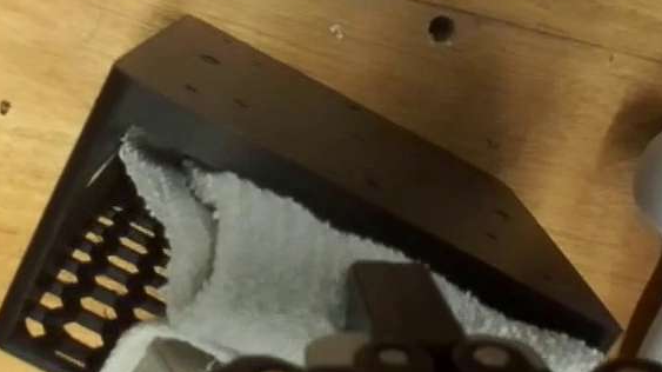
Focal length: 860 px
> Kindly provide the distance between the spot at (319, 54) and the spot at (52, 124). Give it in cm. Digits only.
10.7
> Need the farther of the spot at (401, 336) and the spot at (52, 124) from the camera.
spot at (52, 124)
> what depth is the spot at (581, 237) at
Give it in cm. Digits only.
34.5
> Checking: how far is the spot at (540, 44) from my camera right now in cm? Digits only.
32.4
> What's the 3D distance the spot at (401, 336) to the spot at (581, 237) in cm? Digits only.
22.3
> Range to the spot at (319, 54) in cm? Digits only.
32.3
